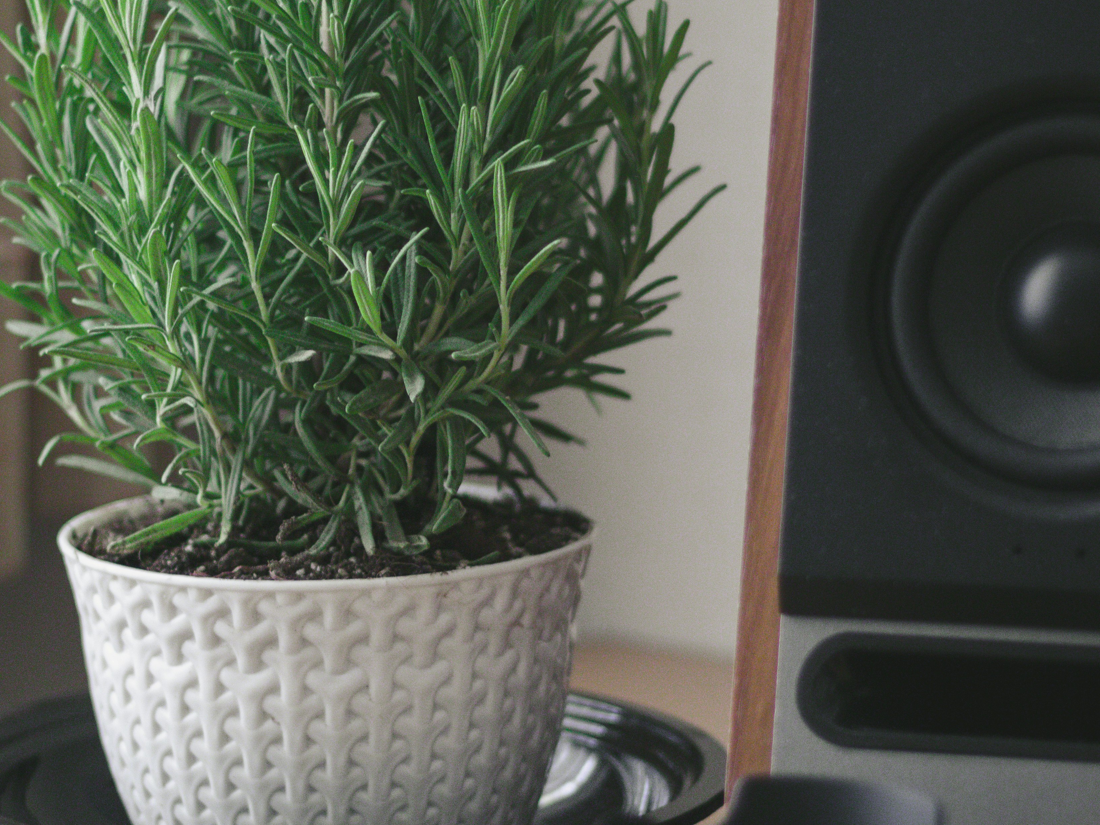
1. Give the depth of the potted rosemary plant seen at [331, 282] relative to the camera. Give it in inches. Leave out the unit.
27.1
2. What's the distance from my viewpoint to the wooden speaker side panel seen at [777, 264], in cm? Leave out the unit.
69.6
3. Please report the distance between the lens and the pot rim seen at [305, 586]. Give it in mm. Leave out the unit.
687
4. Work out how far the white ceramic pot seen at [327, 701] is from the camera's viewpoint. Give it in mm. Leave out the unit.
696
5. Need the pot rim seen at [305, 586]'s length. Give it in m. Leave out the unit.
0.131
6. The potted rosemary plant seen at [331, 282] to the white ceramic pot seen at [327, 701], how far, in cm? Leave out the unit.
10.3
